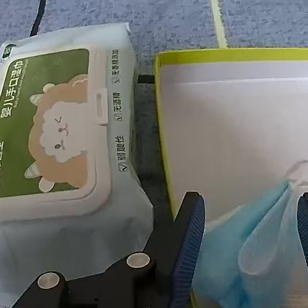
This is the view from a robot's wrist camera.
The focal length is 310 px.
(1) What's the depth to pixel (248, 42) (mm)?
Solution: 238 mm
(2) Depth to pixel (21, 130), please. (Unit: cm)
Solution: 12.9 cm
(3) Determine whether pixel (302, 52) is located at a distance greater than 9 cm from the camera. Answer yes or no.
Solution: Yes
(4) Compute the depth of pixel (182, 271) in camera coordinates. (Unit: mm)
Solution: 84 mm
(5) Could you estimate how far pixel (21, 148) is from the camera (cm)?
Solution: 12.4 cm
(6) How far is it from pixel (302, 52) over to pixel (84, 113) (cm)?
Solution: 16.3 cm
